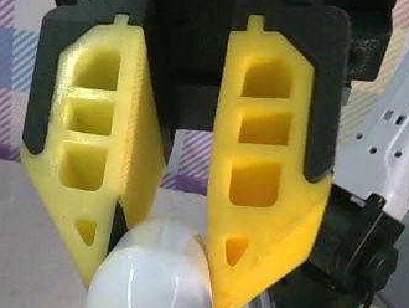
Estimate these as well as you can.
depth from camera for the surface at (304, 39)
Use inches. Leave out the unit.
4.3
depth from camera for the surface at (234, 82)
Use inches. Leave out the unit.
4.2
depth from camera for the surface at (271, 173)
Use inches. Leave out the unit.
4.1
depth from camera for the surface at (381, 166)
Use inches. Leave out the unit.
15.7
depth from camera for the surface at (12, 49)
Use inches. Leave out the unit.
26.6
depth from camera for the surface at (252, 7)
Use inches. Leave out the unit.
4.5
